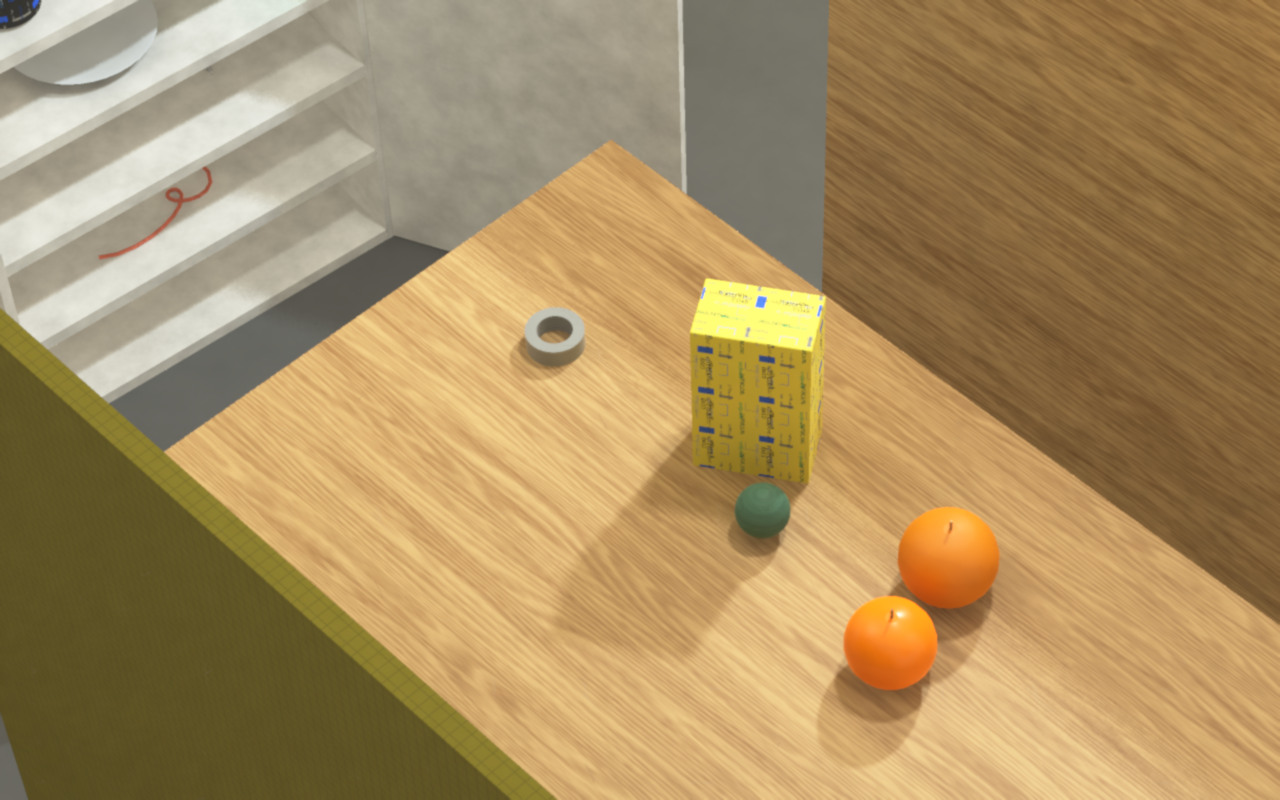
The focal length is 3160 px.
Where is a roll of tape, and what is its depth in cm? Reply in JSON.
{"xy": [555, 350], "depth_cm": 274.3}
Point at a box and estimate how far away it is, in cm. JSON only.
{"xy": [757, 380], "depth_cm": 257.6}
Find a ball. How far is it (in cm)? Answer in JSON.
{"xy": [762, 510], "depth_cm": 259.4}
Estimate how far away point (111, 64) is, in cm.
369.8
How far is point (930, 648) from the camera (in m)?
2.49
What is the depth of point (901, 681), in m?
2.49
